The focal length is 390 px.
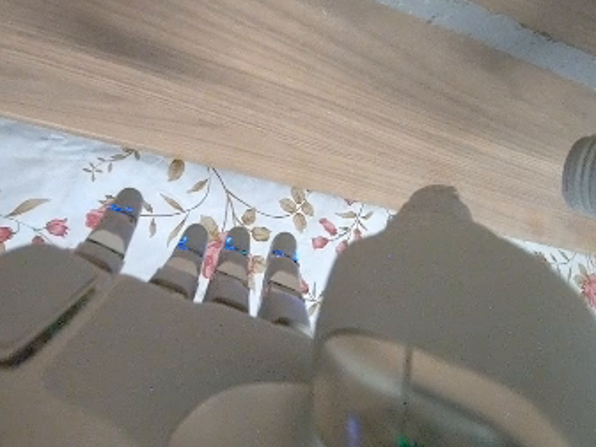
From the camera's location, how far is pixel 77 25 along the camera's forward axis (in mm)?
219

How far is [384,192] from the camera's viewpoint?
46.6 cm

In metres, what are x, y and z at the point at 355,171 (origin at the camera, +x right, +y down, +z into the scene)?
(0.055, -0.049, 0.411)

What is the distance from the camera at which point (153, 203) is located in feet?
1.298

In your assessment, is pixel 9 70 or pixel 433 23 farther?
pixel 9 70

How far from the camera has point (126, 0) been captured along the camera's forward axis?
0.202 m

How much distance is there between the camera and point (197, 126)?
0.330 m

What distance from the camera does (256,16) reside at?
0.214 m

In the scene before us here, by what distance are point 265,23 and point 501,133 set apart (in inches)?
8.25

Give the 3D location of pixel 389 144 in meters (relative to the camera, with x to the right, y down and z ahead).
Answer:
(0.076, -0.063, 0.352)

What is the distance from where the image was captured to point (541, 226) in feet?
1.821

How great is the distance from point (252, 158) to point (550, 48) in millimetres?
241

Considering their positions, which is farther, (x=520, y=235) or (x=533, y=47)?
(x=520, y=235)

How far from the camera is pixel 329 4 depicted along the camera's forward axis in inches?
8.12

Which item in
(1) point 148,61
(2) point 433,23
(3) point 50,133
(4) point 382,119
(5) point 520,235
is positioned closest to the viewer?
(2) point 433,23

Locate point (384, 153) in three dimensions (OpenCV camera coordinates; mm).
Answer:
(75, -59, 369)

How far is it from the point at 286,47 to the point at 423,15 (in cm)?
7.5

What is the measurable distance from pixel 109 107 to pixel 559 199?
18.25 inches

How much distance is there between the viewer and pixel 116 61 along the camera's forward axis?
24.9cm

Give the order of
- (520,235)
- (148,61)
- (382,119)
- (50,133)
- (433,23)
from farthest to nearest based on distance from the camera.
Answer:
1. (520,235)
2. (50,133)
3. (382,119)
4. (148,61)
5. (433,23)

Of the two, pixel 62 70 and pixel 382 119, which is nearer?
pixel 62 70

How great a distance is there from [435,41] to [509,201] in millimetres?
298

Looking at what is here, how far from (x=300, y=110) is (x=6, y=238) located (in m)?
0.287
